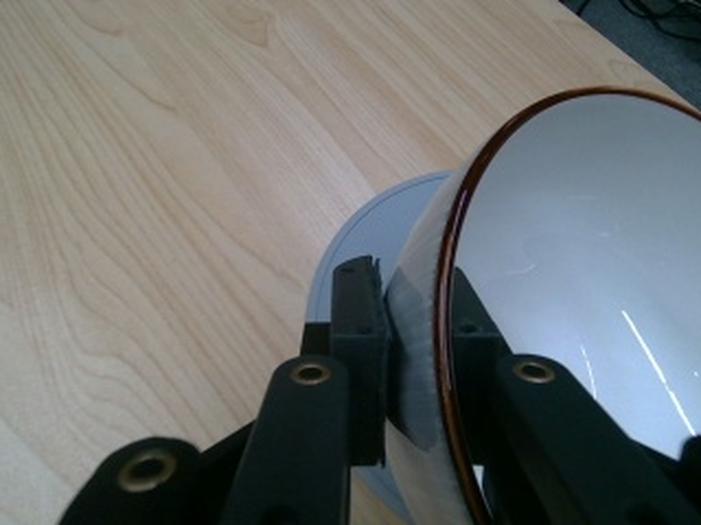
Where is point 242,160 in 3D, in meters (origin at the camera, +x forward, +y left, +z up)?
(0.222, 0.050, 0.047)

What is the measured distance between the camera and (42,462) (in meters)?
0.158

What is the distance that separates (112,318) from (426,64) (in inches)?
8.02

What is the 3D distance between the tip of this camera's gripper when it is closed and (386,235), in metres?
0.096

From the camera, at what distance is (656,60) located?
149.2 centimetres

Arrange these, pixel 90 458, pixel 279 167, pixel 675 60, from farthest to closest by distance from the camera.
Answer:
1. pixel 675 60
2. pixel 279 167
3. pixel 90 458

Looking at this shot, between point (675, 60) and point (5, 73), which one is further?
point (675, 60)

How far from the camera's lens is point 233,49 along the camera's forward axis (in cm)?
25.5

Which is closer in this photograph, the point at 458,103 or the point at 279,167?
the point at 279,167

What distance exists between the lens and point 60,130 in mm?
221

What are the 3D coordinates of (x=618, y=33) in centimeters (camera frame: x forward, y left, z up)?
(153.6, -87.9, 75.1)

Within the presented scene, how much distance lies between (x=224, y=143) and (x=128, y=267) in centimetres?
7.4

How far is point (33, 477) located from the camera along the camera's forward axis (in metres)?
0.156

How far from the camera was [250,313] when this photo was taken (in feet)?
0.618

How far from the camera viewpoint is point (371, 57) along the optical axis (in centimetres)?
26.2

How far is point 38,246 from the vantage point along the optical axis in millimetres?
194

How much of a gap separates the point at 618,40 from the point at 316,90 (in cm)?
167.8

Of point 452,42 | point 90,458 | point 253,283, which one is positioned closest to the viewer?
point 90,458

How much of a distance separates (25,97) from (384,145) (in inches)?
6.84

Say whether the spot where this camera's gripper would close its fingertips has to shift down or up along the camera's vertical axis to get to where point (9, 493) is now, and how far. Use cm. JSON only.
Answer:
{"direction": "down", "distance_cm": 6.8}

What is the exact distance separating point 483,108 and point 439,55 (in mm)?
43

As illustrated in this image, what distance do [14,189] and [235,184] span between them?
3.67 inches

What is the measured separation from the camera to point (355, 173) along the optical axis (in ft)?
0.736

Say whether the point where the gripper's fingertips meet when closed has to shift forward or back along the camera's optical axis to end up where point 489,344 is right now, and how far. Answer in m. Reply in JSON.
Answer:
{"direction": "back", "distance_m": 0.042}

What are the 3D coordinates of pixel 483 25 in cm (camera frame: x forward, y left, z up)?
(28.5, -8.0, 14.3)

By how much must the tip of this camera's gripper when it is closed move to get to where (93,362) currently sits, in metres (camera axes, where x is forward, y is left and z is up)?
(0.062, 0.104, -0.030)

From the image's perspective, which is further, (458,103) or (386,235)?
(458,103)
